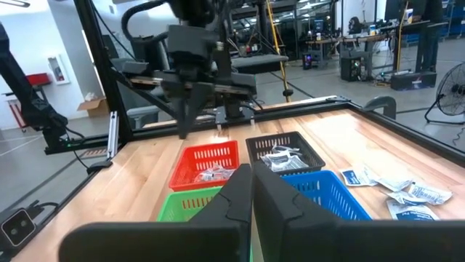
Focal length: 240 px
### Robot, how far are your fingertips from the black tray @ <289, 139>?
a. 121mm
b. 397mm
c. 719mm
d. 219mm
b

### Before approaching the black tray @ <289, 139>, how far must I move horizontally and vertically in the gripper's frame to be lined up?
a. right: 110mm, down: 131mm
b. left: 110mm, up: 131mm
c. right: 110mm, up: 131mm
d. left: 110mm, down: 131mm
a

